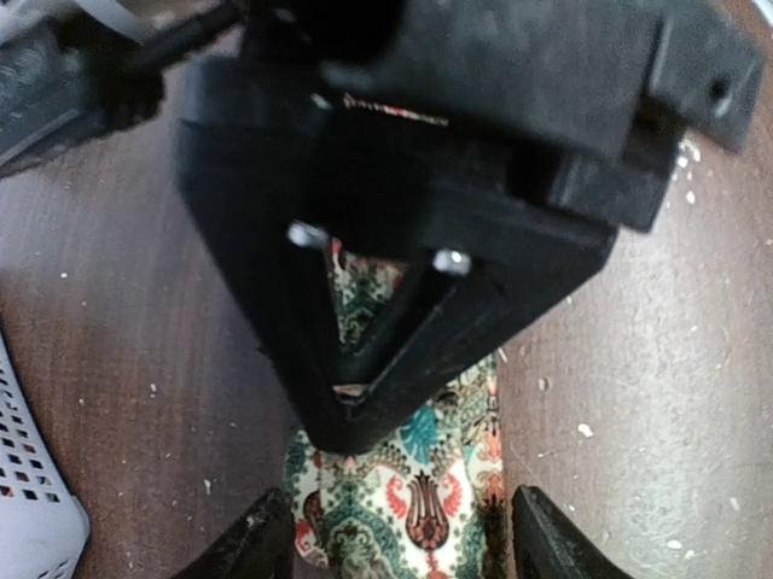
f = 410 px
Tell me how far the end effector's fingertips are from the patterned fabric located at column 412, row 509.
0.7 cm.
